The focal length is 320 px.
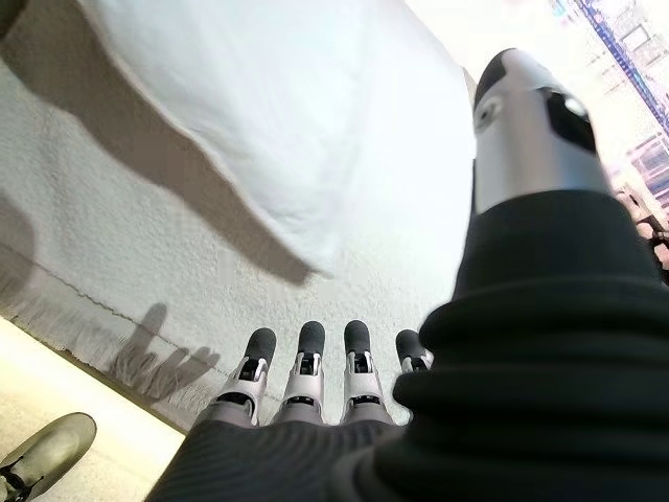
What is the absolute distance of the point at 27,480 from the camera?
1.264 ft

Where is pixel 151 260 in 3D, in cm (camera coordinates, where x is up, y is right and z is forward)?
(-0.5, -17.7, 31.6)

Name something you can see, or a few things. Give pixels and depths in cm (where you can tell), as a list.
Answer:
- white sheet [303, 116]
- pale textured blanket [125, 242]: 30.7 cm

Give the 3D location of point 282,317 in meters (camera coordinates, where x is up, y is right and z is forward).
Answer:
(-0.069, -0.055, 0.359)

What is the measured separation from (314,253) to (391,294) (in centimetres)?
10.8

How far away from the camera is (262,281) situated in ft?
1.146

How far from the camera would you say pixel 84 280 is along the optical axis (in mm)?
301

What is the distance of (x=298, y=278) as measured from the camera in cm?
35.8

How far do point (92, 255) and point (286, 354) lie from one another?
213 mm

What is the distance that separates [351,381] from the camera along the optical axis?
13.1 centimetres

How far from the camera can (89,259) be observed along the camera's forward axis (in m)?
0.299

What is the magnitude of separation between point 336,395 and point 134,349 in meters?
0.221

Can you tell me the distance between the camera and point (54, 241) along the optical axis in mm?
290

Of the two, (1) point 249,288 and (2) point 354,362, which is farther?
(1) point 249,288

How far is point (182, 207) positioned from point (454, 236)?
0.339 m

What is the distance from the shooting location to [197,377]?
1.118 feet

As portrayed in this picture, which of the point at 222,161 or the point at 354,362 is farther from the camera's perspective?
the point at 222,161
